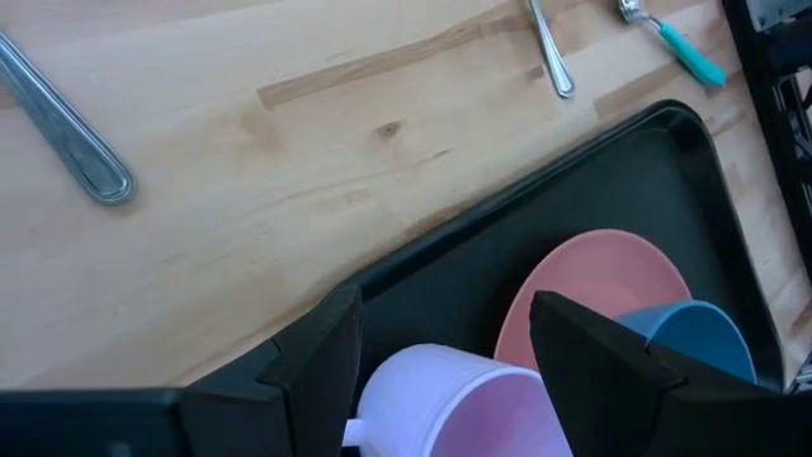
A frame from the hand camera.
1. From the wrist camera view, how far is the cup at (452, 404) from the fingertips? I need it in inches.
About 2.7 inches
2. how much sideways and how much vertical for the gripper to target the metal utensil at (97, 169)
I need it in inches.
Left by 6.2 inches, then up by 0.7 inches
3. What is the forward (approach-axis) distance from the jaw tips to the metal utensil at (97, 169)? I need it in inches.
About 3.7 inches
